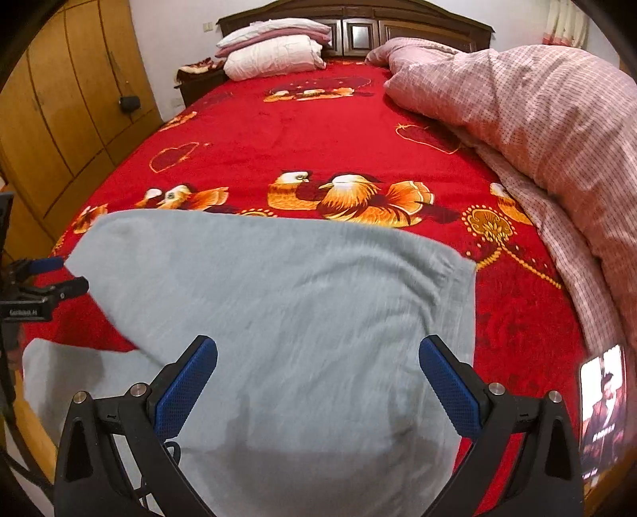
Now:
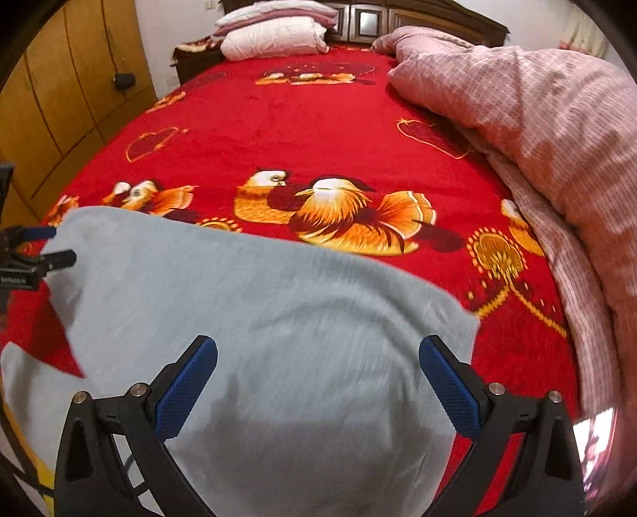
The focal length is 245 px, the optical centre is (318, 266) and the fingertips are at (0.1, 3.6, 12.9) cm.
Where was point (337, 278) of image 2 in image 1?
[361, 243]
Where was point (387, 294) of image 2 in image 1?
[401, 251]
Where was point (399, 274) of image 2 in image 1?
[409, 235]
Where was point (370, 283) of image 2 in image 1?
[386, 244]
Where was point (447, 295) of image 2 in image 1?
[448, 247]
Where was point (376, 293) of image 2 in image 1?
[392, 251]
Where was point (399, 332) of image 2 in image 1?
[413, 279]
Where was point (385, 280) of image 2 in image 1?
[398, 240]
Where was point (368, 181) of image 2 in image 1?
[377, 175]
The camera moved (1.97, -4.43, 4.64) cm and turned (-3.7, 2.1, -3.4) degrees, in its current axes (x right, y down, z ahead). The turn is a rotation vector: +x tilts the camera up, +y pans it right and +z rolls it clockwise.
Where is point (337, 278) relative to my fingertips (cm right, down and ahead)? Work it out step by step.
In image 1: (361, 243)
Lens distortion: small
Without the rotation = (361, 243) rotated by (3.7, -2.1, 3.4) degrees = (354, 229)
Parallax in y = 229 - 278 = -49 px
Pixels from centre = 229 - 266 = -37 px
Depth = (focal length × move down - pixels from centre × move ahead) / parallax = (245 × (-4.43) - (-37) × 4.64) / (-49) = (-1085.35 - (-171.68)) / (-49) = -913.67 / (-49) = 18.6 cm
Right of the camera = (x - centre x) × depth / focal length = (337 - 318) × 18.6 / 245 = 1.4 cm
Down from the camera = (y - centre y) × depth / focal length = (278 - 266) × 18.6 / 245 = 0.9 cm
From the fingertips = (right, down, depth) - fingertips = (1.4, 0.9, 18.6) - (0.1, 3.6, 12.9) = (1.3, -2.7, 5.7) cm
Between the fingers? no
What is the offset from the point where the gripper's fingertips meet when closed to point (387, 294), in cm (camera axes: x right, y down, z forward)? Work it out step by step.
In image 1: (401, 251)
Lens distortion: small
Without the rotation = (401, 251) rotated by (3.7, -2.1, 3.4) degrees = (393, 240)
Parallax in y = 240 - 294 = -54 px
Pixels from centre = 240 - 266 = -26 px
Depth = (focal length × move down - pixels from centre × move ahead) / parallax = (245 × (-4.43) - (-26) × 4.64) / (-54) = (-1085.35 - (-120.64)) / (-54) = -964.71 / (-54) = 17.9 cm
Right of the camera ≈ 5.2 cm
Down from the camera ≈ 2.1 cm
From the fingertips = (right, down, depth) - fingertips = (5.2, 2.1, 17.9) - (0.1, 3.6, 12.9) = (5.1, -1.5, 5.0) cm
Between the fingers? no
